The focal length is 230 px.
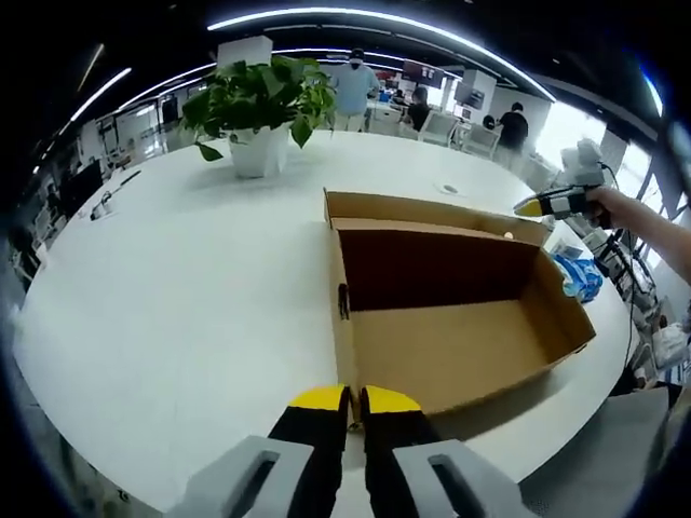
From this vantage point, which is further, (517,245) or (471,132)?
(471,132)

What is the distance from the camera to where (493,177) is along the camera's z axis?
0.738 metres

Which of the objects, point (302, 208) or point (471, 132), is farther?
point (471, 132)

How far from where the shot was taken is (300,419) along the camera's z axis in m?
0.074

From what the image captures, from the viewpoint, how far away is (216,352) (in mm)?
193

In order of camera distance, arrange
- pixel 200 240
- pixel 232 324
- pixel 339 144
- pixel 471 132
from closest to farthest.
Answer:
pixel 232 324 → pixel 200 240 → pixel 339 144 → pixel 471 132

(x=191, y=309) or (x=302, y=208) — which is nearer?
(x=191, y=309)

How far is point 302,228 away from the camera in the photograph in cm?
33.6

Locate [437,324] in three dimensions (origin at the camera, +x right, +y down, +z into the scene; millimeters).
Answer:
(92, 49, 245)

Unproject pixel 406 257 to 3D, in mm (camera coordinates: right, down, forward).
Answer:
(48, -23, 213)

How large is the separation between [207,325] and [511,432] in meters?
0.356

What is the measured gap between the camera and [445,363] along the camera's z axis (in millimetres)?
212

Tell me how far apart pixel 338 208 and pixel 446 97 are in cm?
468.3

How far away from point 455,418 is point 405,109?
3.114 metres

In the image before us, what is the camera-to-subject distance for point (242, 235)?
1.023 ft

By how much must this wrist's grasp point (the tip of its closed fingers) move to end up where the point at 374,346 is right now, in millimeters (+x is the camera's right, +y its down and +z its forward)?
(20, 14, 95)

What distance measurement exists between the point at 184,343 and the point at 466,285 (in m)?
0.335

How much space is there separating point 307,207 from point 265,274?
0.165 meters

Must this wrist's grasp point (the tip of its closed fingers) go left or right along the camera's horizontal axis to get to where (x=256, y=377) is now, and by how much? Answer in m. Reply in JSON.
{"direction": "left", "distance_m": 0.092}

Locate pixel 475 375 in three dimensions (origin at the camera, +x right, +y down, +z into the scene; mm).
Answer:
(126, 99, 204)

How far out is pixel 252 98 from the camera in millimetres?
268

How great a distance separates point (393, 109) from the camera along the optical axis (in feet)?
7.509

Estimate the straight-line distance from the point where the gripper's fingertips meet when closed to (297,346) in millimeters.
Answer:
106

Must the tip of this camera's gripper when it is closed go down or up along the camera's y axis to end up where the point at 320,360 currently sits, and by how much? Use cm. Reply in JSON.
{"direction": "down", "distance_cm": 2.6}

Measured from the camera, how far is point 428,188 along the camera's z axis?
1.650 feet

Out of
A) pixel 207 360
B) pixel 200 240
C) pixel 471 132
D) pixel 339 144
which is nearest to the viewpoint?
pixel 207 360

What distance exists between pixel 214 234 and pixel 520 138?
367.8cm
